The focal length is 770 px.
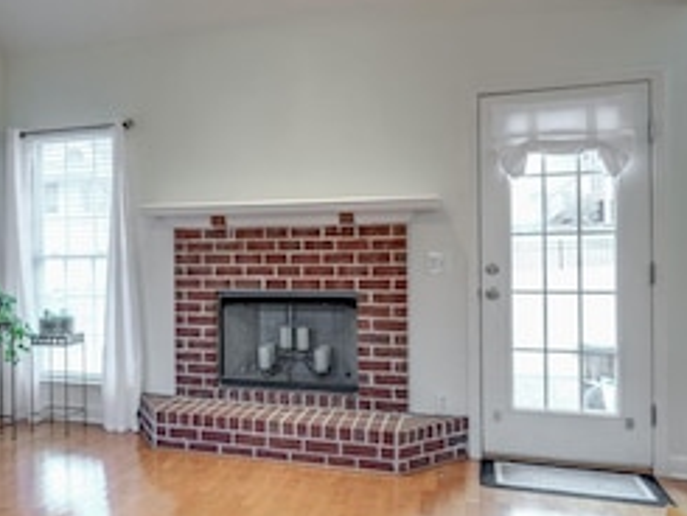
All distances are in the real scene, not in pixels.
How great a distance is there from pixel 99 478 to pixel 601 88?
320 centimetres

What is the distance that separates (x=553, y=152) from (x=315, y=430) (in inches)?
74.4

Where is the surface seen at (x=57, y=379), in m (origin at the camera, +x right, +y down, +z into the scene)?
(-1.87, 0.81, 4.80)

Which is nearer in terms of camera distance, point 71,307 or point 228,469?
point 228,469

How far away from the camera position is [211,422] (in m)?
4.29

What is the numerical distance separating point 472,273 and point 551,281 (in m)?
0.38

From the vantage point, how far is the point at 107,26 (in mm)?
4665

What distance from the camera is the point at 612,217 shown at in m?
4.44

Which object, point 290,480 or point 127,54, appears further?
point 127,54

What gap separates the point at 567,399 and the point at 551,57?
177cm

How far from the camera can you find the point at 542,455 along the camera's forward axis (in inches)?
177

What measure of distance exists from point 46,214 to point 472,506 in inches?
120

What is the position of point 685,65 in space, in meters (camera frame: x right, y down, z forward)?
(1.55, -0.93, 4.35)

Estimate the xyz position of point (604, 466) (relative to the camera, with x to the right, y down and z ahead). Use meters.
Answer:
(1.22, 1.06, 4.44)

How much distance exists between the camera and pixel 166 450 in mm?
4286

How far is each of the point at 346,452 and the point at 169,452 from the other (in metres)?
0.96

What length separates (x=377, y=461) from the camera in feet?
13.5

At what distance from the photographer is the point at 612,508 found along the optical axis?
150 inches

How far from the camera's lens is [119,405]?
182 inches

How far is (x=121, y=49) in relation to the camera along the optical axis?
4761mm

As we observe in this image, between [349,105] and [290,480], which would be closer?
[290,480]
